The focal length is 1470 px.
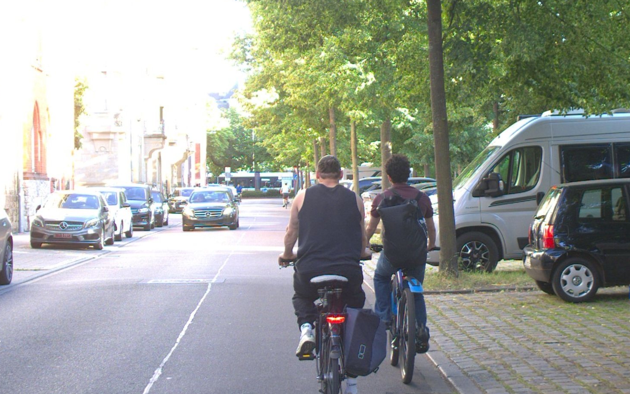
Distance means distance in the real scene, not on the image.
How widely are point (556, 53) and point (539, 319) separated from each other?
5180mm

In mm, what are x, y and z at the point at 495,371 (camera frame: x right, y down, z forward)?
(1476, 1418, 12026)

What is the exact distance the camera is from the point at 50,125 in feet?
162

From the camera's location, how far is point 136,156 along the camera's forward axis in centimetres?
7790

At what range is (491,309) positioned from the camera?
56.5 ft

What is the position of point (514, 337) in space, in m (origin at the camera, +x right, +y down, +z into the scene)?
(1.93, 1.35, 14.21)

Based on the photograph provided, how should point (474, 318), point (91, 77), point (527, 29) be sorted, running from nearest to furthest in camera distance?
point (474, 318), point (527, 29), point (91, 77)

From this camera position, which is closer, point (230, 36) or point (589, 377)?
point (589, 377)

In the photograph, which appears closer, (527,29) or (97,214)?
(527,29)

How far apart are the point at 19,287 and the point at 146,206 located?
94.5 ft

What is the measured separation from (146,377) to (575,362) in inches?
140

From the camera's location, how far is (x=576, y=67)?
19697mm

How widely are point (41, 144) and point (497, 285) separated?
29.4 meters

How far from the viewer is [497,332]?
48.5ft

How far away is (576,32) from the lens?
19.6 metres

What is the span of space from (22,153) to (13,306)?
2712cm

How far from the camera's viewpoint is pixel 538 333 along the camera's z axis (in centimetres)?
1455

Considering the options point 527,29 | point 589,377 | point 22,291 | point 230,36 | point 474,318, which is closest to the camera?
point 589,377

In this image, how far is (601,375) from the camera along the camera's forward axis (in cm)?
1144

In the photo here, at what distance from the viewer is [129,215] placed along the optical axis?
41.6 metres

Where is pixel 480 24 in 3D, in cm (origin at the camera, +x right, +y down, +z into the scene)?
(228, -236, 2021)

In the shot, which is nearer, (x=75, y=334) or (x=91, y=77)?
(x=75, y=334)

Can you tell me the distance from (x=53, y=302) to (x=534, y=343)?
7.95 meters
